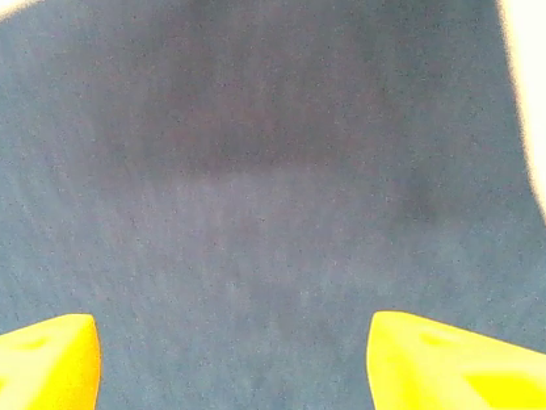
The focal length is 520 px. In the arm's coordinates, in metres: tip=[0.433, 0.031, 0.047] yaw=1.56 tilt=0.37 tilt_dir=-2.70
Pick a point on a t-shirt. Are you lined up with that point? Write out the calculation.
T-shirt: at (269, 159)
Where the gripper would land: (254, 272)
Offset right in the picture ≈ 0.004 m
Offset up in the picture ≈ 0.028 m
Picture right, in the arm's axes = (cos(yaw), sin(yaw)) = (cos(1.56), sin(1.56)) = (0.011, 1.000)
Picture up, in the arm's axes = (-sin(yaw), cos(yaw)) = (-1.000, 0.011)
Move = offset right × picture right + offset up × picture up = 0.004 × (0.011, 1.000) + 0.028 × (-1.000, 0.011) = (-0.028, 0.004) m
Target = tip + move = (0.433, 0.031) + (-0.028, 0.004) = (0.405, 0.035) m
Length of the move = √((-0.028)² + 0.004²) = 0.028 m
Lined up (within 0.02 m)? 0.028 ≥ 0.02, so no
